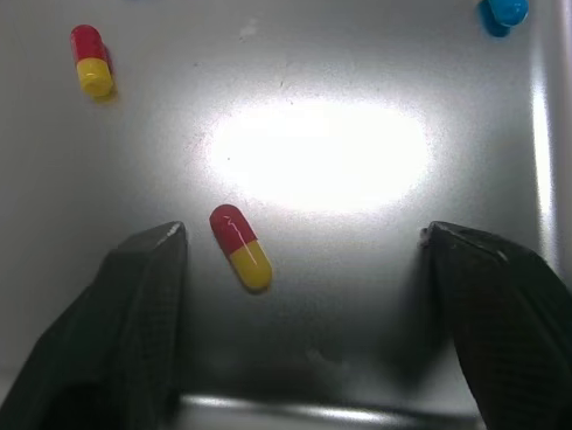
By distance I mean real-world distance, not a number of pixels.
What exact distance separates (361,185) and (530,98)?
0.048 m

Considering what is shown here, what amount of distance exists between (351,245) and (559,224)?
4.8cm

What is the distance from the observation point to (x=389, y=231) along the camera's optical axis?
0.352 ft

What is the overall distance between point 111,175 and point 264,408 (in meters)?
0.064

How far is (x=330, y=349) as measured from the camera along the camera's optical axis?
10.2 centimetres

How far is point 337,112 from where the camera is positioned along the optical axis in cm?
11.3

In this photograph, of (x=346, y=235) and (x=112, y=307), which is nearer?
(x=112, y=307)

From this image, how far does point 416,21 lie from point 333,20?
0.022 metres

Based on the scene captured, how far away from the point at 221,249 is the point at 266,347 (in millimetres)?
24

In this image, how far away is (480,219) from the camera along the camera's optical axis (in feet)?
0.354

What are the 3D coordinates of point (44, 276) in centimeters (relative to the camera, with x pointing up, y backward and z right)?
(-1.4, -10.5, -5.6)

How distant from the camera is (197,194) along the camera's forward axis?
0.357ft

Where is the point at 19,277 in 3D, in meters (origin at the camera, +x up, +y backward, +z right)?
(-0.015, -0.105, -0.063)

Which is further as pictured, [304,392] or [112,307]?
[304,392]

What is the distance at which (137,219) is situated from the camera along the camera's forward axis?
0.353ft

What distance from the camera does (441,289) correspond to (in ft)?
0.334

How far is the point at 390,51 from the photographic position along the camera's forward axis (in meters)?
0.116

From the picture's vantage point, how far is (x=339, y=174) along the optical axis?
110 millimetres

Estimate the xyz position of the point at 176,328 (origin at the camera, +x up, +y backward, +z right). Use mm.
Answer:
(-25, -103, -24)

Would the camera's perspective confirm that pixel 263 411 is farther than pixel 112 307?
Yes

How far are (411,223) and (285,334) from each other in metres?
0.038
